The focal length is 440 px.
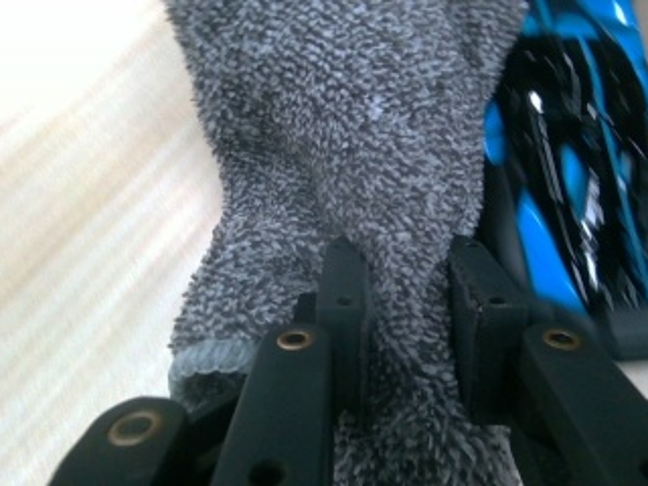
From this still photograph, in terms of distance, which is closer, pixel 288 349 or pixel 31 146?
pixel 288 349

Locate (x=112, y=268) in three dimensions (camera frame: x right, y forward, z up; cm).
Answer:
(-6.0, 13.0, -0.7)

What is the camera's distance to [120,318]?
126 mm

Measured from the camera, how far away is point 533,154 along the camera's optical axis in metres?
0.11

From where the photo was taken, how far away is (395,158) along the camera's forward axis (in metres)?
0.08

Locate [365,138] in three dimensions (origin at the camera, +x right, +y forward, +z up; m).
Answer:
(0.008, 0.081, 0.019)

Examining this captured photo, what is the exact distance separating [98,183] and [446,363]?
0.12 meters

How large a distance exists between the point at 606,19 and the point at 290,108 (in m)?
0.12

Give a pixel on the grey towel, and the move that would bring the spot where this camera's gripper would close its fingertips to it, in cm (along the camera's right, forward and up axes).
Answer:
(355, 130), offset (-1.3, -3.1, 2.8)

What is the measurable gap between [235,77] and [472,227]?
6.4 cm

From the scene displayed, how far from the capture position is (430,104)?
8.3 cm

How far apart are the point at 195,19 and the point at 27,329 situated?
0.305ft

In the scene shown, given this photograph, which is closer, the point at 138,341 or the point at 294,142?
the point at 294,142

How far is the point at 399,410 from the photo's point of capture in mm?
72

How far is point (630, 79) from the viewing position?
11.8 cm

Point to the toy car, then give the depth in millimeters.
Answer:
(598, 191), 108 millimeters

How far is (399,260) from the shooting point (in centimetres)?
7.6

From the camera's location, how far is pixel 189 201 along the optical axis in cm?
13.7

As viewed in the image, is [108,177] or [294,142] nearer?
[294,142]
